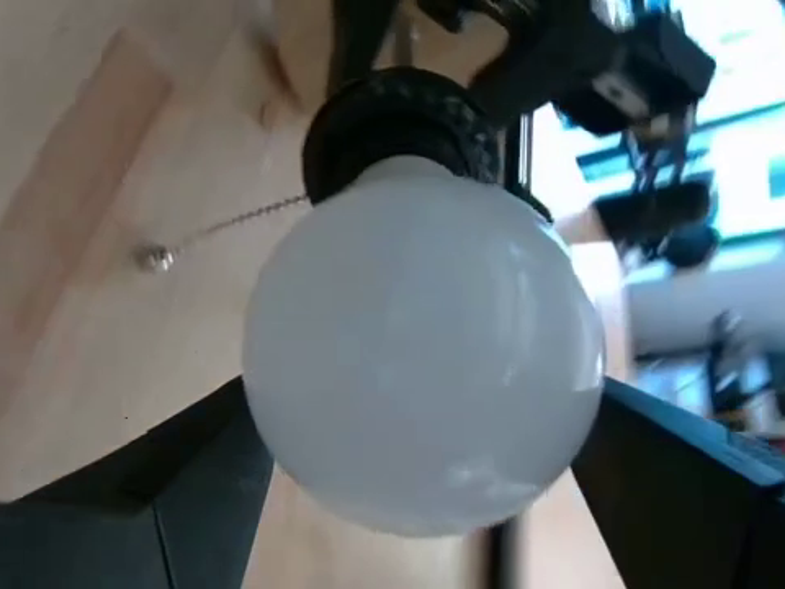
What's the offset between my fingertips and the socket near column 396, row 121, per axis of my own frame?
left 4 millimeters, up 50 millimeters and forward 59 millimeters
